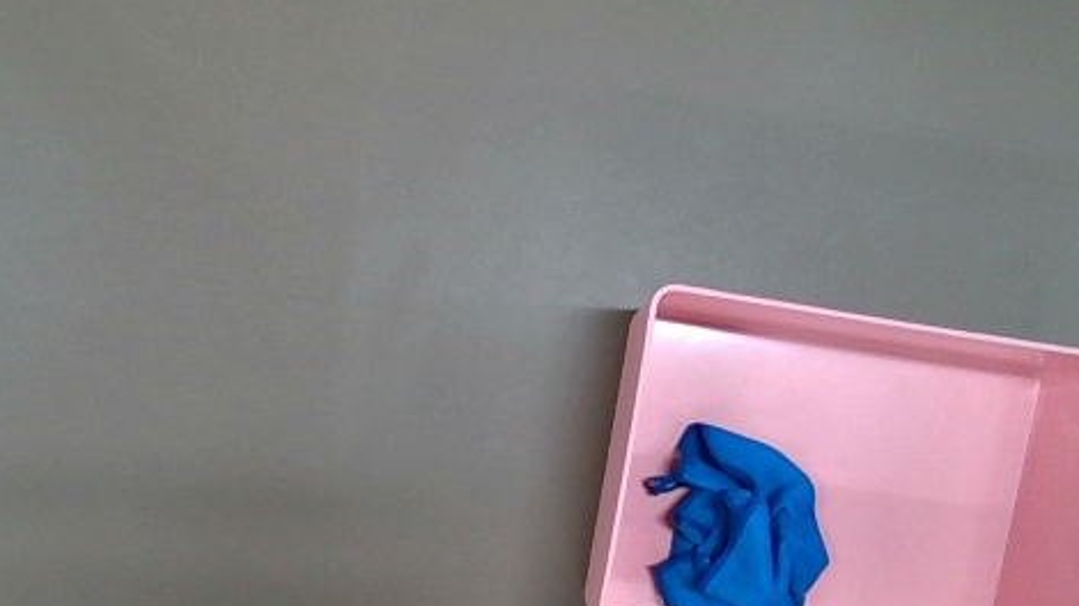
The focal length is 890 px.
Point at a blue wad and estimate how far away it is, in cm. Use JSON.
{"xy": [742, 533], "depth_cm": 61.2}
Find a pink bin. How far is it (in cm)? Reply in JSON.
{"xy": [1075, 572], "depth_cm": 58.4}
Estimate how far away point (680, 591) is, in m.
0.642
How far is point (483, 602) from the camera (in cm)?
66.3
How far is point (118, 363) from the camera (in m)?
0.649
